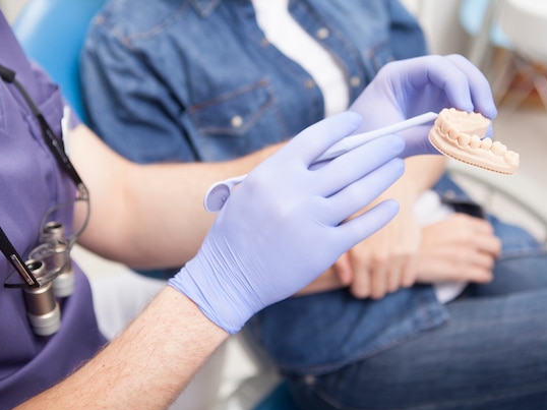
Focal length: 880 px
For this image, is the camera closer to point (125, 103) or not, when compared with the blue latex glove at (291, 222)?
no
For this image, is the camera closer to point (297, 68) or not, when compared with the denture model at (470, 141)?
no
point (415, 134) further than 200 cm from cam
no
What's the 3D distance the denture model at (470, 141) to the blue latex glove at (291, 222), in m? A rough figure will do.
0.14 m
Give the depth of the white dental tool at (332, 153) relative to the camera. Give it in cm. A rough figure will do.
69 cm
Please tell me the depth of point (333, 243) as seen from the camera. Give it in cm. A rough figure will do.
68 cm
